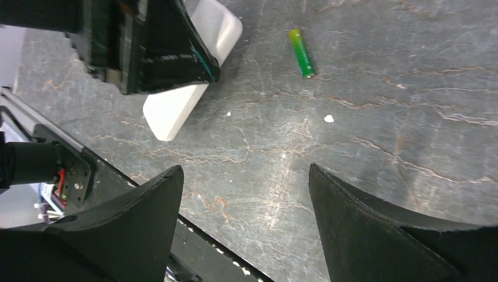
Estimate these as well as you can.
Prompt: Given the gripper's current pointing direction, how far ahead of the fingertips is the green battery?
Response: roughly 4.9 inches

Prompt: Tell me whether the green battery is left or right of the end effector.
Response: right

